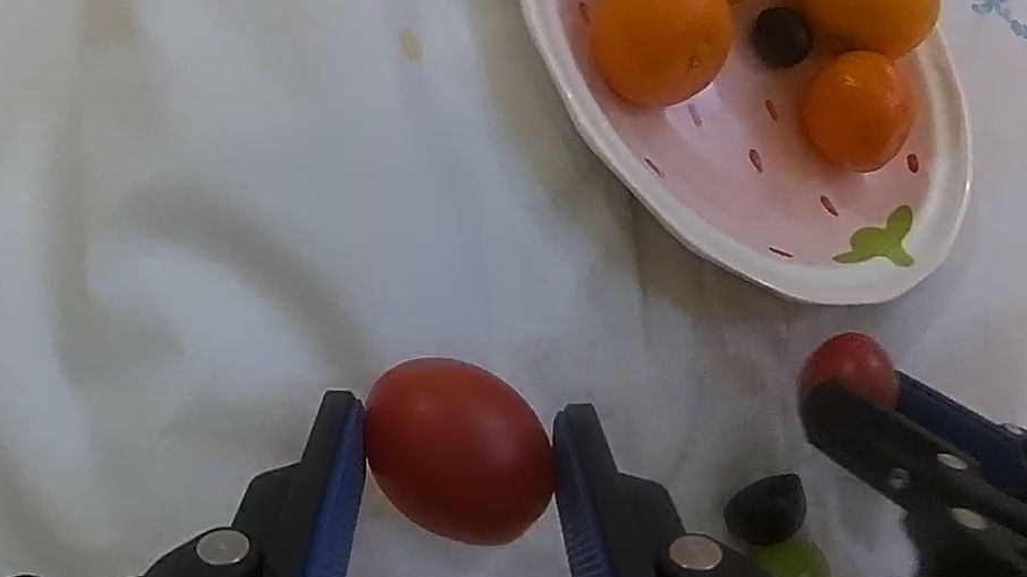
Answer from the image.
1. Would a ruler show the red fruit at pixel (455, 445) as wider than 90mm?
No.
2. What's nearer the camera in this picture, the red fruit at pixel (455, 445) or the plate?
Going with the red fruit.
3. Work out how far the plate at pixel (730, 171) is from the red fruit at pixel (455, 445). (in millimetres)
roughly 152mm
